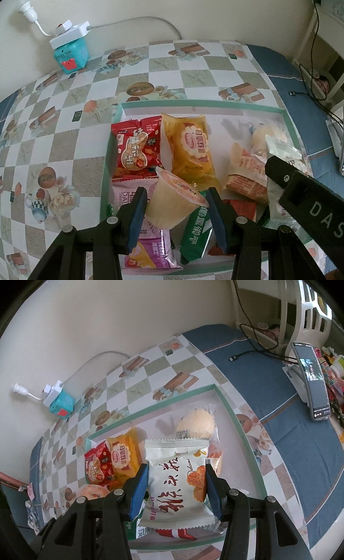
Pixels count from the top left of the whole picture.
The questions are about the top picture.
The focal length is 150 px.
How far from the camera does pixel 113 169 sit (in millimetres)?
191

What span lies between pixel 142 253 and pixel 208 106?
0.214m

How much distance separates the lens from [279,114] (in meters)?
0.229

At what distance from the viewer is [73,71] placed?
1.095 ft

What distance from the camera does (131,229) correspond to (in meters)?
0.070

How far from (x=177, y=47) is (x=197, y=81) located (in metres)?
0.146

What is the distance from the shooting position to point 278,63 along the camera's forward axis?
34.8cm

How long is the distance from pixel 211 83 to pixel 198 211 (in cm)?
23.9

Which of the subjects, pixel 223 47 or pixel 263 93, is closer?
pixel 263 93

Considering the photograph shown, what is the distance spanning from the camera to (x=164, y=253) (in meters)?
0.110

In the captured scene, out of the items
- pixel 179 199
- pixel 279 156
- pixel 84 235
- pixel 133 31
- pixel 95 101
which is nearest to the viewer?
pixel 84 235

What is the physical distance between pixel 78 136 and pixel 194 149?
201 millimetres

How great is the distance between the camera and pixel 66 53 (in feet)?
0.891

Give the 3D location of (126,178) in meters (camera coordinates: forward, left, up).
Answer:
(0.182, 0.058, -0.047)

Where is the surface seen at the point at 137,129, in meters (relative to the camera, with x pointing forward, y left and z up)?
(0.190, 0.044, 0.013)

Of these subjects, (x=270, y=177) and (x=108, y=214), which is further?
(x=108, y=214)

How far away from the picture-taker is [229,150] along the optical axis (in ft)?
0.705

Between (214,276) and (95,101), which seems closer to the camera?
(214,276)

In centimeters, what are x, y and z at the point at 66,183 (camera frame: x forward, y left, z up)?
(19.5, 16.7, -6.5)

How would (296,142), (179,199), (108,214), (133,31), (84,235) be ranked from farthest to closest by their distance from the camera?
1. (133,31)
2. (296,142)
3. (108,214)
4. (179,199)
5. (84,235)

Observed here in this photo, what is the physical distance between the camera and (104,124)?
0.797 feet

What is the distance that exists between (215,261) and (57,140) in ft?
1.067

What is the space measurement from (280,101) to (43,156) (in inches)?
19.58
